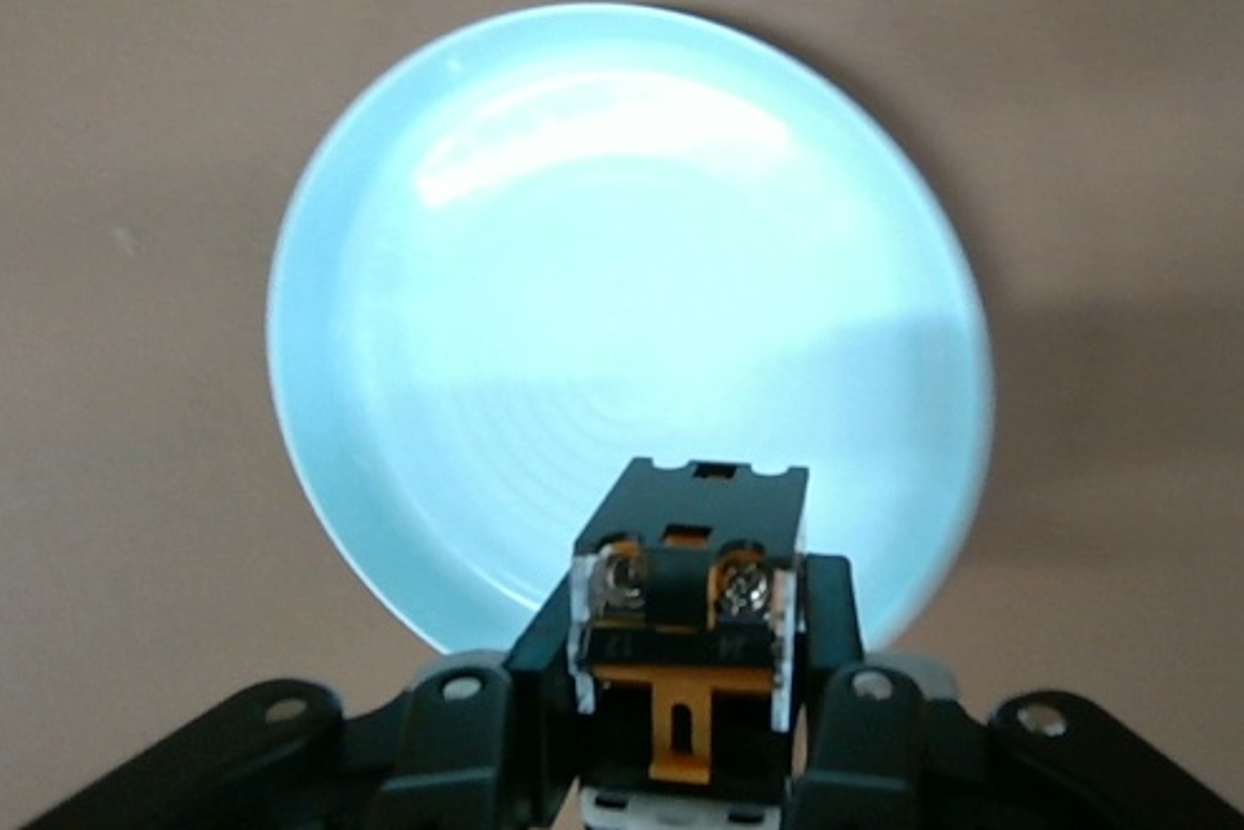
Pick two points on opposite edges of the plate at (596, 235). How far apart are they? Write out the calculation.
True size ≈ 18.4 cm
Opposite edges: (267, 331), (981, 318)
Size in pixels = sqrt((981 - 267)^2 + (331 - 318)^2) = 714 px
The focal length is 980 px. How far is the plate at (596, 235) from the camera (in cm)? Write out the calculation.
Distance from the camera = focal length * true size / size in pixels = 980 * 18.4 / 714 = 25.3 cm
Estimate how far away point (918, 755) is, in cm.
10.5
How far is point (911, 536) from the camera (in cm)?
24.0
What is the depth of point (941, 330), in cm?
23.0
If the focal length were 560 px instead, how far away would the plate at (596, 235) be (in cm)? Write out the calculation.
Distance from the camera = focal length * true size / size in pixels = 560 * 18.4 / 714 = 14.4 cm
